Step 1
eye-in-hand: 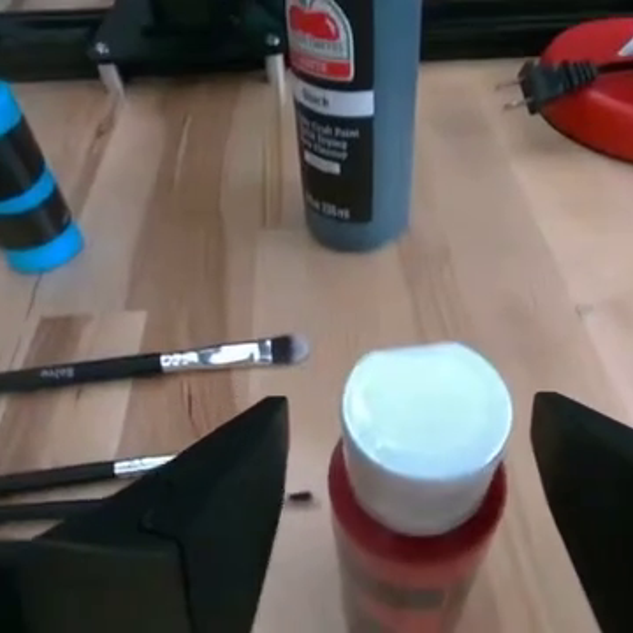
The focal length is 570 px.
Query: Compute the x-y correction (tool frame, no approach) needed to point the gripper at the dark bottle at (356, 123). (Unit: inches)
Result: The move is 0.6 in to the left and 1.9 in up.
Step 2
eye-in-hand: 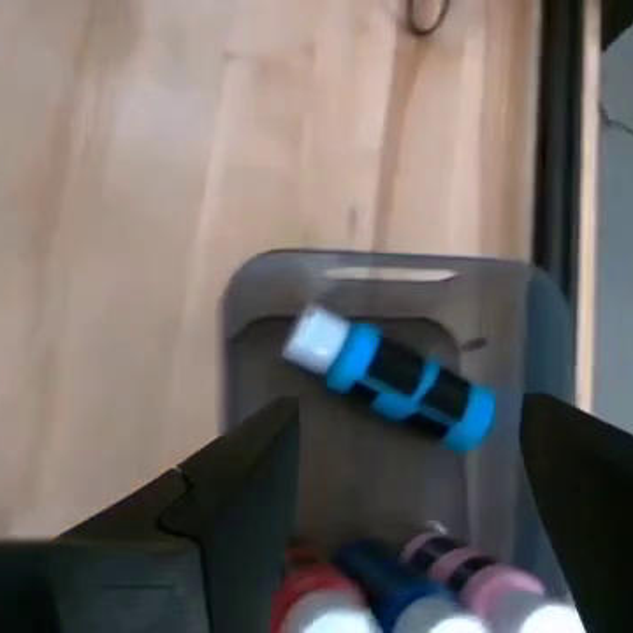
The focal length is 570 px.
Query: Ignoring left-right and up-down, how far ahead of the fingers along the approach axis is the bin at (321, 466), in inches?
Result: It's 5.3 in.
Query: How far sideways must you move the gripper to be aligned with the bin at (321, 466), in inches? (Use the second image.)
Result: About 1.3 in to the left.
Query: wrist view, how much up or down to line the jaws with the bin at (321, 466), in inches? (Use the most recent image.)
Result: Roughly 4.2 in down.
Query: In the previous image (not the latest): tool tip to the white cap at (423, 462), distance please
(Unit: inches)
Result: About 1.0 in straight-line.
